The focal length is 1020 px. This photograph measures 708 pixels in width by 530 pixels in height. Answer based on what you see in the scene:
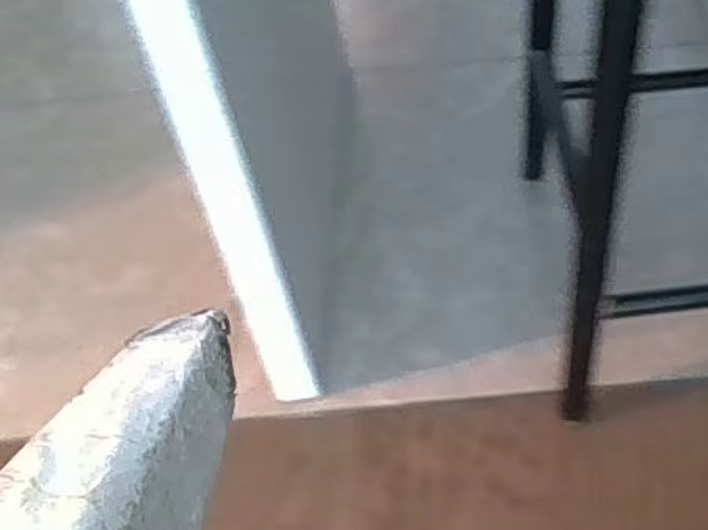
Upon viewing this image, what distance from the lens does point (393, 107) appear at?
1.399 meters

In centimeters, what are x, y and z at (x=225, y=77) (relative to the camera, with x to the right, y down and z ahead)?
(-9.2, -13.9, 82.1)

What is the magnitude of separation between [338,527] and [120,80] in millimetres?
852

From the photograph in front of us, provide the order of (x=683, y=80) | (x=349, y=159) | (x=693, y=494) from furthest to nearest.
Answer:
(x=349, y=159), (x=683, y=80), (x=693, y=494)

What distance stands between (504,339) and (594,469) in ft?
0.623

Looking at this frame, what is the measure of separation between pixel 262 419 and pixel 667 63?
0.748 meters

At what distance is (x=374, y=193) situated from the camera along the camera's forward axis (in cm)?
126.9

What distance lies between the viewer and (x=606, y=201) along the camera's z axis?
0.816m

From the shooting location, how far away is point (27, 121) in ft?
4.946

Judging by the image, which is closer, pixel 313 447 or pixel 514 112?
pixel 313 447

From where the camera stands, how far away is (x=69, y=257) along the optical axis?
127.1 centimetres

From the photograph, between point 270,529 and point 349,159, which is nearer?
point 270,529

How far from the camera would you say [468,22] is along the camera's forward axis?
152.2 cm

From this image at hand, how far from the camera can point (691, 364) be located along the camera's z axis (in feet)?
3.224

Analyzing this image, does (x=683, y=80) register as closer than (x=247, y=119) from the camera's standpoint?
No

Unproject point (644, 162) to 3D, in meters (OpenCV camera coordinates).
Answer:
(0.355, -0.127, 1.232)

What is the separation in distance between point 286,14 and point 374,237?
0.874 ft

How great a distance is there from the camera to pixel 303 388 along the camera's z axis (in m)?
1.030

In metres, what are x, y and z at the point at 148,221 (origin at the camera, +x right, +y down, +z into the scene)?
(-0.240, -0.047, 1.300)

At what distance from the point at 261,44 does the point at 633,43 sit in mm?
353

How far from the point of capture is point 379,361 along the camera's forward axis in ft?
3.491

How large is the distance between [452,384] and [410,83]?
21.57 inches

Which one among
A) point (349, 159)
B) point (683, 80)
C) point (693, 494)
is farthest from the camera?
point (349, 159)
